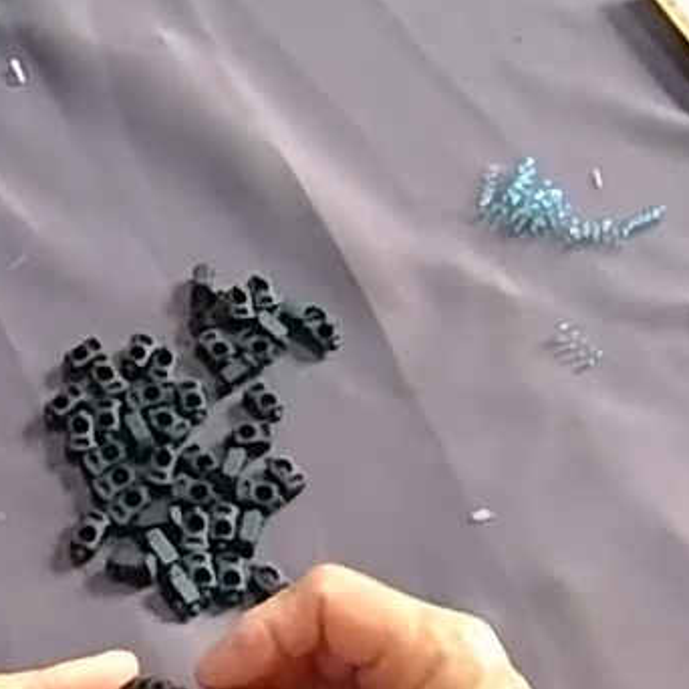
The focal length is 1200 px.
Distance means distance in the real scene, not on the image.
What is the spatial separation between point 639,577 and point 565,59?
0.25 m

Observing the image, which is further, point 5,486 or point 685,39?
point 685,39

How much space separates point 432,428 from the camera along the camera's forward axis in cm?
42.5

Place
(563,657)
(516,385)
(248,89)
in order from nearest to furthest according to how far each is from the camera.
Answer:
(563,657)
(516,385)
(248,89)

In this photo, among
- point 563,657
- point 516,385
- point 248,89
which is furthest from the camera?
point 248,89

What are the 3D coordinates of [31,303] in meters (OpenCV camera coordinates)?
(-0.113, -0.015, 0.432)

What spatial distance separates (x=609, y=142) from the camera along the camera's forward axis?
519 mm

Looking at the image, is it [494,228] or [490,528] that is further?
[494,228]

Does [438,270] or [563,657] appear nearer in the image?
[563,657]

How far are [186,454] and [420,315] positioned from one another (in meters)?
0.11

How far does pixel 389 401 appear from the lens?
16.87 inches

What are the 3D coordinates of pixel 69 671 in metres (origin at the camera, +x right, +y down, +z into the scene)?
(-0.071, 0.084, 0.309)

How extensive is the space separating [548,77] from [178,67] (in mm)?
164

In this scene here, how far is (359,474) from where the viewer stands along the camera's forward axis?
409 millimetres

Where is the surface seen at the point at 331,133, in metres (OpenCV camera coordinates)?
(-0.005, -0.086, 0.492)

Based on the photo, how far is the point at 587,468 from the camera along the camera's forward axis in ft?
1.37

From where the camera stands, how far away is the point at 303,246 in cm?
45.8

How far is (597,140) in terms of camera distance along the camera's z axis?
518 millimetres

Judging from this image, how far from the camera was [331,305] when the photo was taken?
445 mm

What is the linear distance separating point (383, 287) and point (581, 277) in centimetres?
7.9

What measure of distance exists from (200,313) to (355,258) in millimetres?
65

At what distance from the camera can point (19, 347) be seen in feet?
1.39

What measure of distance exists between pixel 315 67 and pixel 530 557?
0.769 ft
